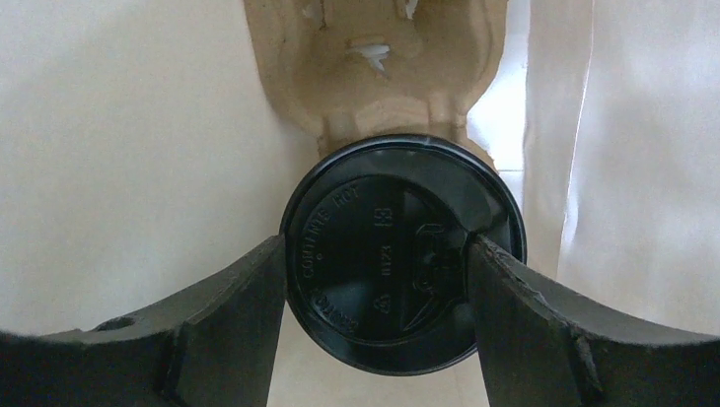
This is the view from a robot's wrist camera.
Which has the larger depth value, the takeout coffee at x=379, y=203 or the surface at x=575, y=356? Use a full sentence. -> Of the takeout coffee at x=379, y=203 and the surface at x=575, y=356, the one farther from the camera is the takeout coffee at x=379, y=203.
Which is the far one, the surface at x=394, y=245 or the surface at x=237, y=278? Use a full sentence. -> Of the pair the surface at x=394, y=245 and the surface at x=237, y=278, the one farther out is the surface at x=394, y=245.
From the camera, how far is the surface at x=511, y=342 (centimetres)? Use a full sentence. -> In camera coordinates, the surface at x=511, y=342 has a depth of 9.6 cm.
